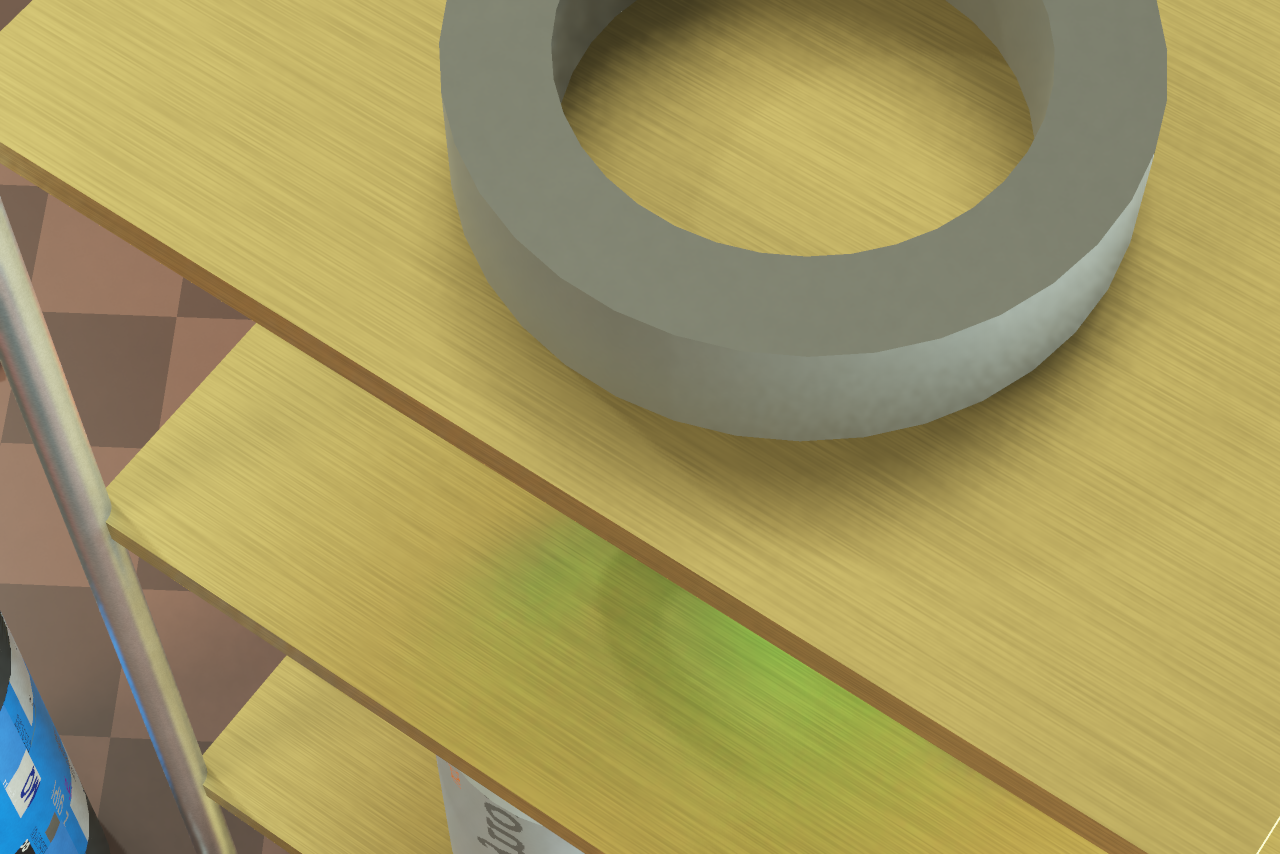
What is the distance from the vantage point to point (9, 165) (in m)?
0.437

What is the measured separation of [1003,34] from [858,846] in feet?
0.546

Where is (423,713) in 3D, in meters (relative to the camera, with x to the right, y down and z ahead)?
(-0.042, 0.056, 0.533)

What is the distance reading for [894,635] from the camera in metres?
0.388

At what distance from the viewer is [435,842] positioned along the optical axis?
66.7 cm

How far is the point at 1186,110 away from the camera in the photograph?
1.423 feet

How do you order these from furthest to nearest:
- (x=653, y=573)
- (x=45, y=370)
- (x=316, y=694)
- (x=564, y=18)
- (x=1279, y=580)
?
(x=316, y=694) → (x=653, y=573) → (x=45, y=370) → (x=564, y=18) → (x=1279, y=580)

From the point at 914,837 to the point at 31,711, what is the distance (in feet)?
0.932

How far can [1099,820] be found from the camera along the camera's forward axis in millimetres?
373

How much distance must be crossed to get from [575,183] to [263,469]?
182 millimetres

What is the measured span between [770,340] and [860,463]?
0.029 meters

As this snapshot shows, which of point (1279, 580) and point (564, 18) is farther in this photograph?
point (564, 18)

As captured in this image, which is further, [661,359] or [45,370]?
[45,370]

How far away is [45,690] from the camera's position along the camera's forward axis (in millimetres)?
848

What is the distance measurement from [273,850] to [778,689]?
326 millimetres

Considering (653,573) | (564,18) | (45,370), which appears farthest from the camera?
(653,573)

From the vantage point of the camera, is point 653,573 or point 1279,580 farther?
point 653,573

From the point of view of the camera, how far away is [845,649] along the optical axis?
1.268 ft

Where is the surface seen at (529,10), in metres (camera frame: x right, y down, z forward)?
(-0.017, -0.063, 0.414)

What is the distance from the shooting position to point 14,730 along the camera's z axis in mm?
694

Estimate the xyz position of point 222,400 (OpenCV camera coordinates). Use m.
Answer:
(-0.087, -0.006, 0.569)

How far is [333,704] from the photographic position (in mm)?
686
